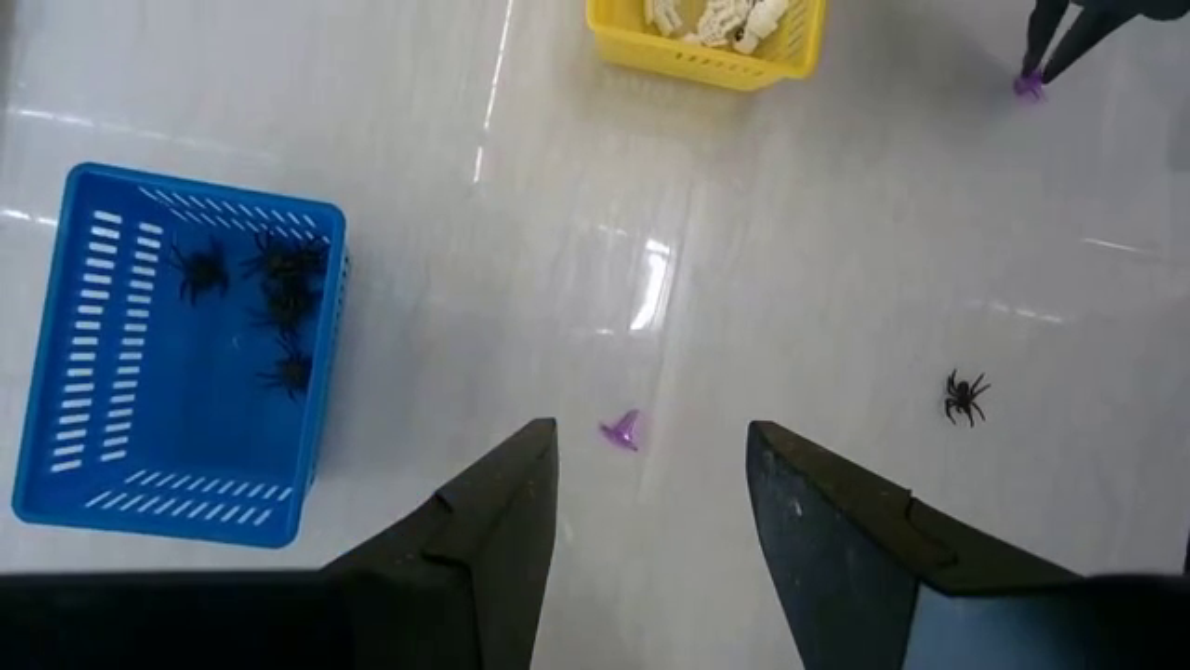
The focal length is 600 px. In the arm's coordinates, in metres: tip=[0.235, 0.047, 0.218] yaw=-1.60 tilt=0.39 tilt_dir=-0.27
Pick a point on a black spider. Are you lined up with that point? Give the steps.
Black spider: at (965, 395)
Spot straight below the gripper: (579, 389)
Offset right in the image: about 0.233 m
Offset up in the image: about -0.005 m
Image right, in the arm's axes = (cos(yaw), sin(yaw)) = (cos(-1.60), sin(-1.60)) = (-0.029, -1.000)
Image up, in the arm's axes = (-sin(yaw), cos(yaw)) = (1.000, -0.029)
Move = offset right * image right + offset up * image up = 0.233 * (-0.029, -1.000) + (-0.005) * (1.000, -0.029) = (-0.012, -0.233) m
Goal = tip + move = (0.235, 0.047) + (-0.012, -0.233) = (0.223, -0.186) m
Length of the move = sqrt((-0.012)^2 + (-0.233)^2) = 0.233 m
Lined up (within 0.02 m)? 0.233 >= 0.02, so no
